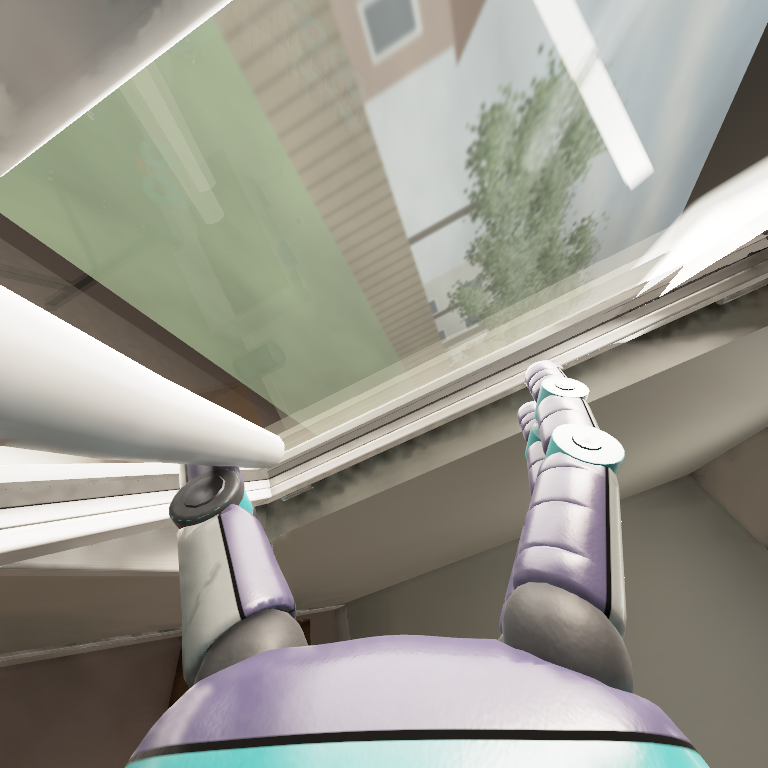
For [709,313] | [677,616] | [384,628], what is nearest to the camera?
[709,313]

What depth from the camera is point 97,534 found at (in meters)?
0.290

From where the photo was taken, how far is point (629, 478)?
1.288m

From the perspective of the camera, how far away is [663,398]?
1.980 feet

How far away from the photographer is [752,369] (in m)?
0.616

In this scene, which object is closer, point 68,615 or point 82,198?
point 68,615

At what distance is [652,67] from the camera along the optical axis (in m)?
1.597

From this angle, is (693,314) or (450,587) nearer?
(693,314)

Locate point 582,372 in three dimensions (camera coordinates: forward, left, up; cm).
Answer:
(55.0, -40.2, 2.3)

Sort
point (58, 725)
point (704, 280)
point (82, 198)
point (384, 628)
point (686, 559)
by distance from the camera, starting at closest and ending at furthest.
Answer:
point (704, 280)
point (58, 725)
point (82, 198)
point (686, 559)
point (384, 628)

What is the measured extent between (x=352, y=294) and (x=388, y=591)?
231.7 cm

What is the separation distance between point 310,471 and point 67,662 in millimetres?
1167

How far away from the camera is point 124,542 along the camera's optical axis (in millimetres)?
384

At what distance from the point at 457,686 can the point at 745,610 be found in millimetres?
2622

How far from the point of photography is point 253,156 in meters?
1.434

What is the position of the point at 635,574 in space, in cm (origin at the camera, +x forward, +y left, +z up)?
(164.4, -152.2, -115.3)

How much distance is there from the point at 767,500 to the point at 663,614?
0.810 meters

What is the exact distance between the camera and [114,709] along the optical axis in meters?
0.913

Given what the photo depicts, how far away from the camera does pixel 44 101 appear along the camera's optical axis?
0.043m

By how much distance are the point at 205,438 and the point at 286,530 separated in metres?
0.656

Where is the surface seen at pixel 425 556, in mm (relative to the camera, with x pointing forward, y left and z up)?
(1421, -217, -903)

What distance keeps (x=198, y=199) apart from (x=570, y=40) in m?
2.152

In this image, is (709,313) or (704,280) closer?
(704,280)
